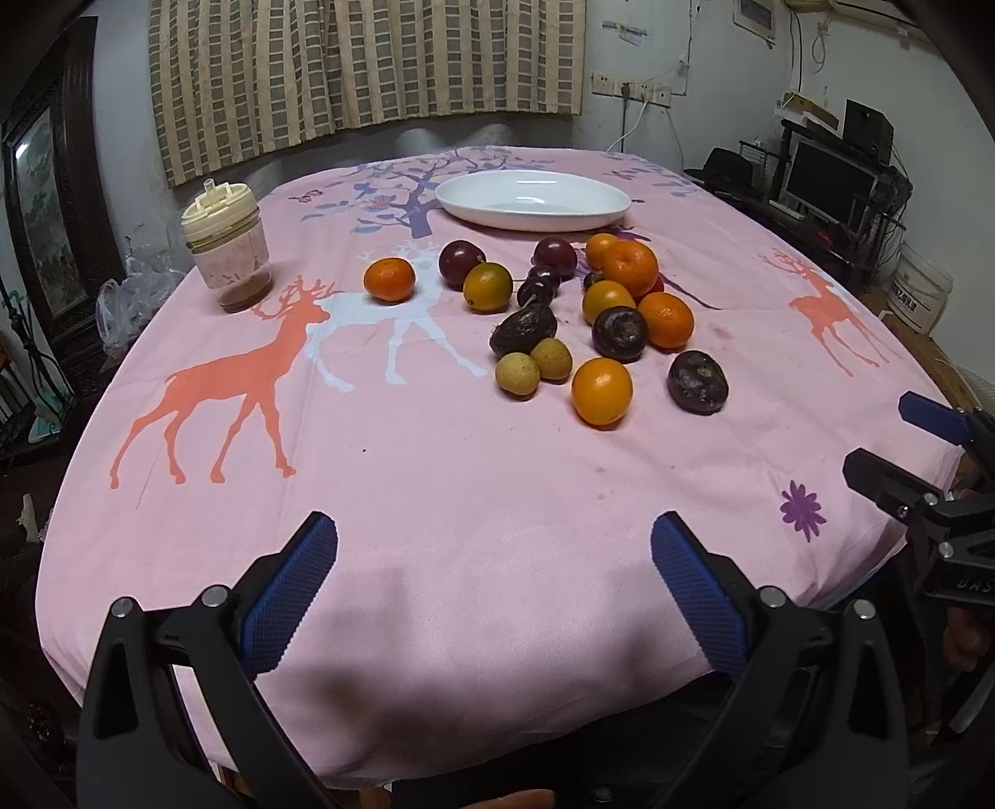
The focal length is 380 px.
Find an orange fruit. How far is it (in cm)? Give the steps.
Location: (602, 383)
Endpoints: (602, 357), (602, 425)
Size in pixels = 425 − 357 = 68 px
Actual size ≈ 3.8 cm
Depth = focal length × actual size / size in pixels = 380 × 3.8 / 68 = 21.2 cm
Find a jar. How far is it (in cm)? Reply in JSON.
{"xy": [222, 226], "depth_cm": 25.3}
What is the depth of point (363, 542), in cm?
16.0
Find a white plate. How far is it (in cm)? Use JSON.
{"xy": [509, 200], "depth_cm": 48.3}
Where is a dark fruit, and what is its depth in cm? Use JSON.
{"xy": [696, 380], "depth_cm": 21.1}
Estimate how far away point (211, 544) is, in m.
0.15
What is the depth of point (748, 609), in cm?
6.0
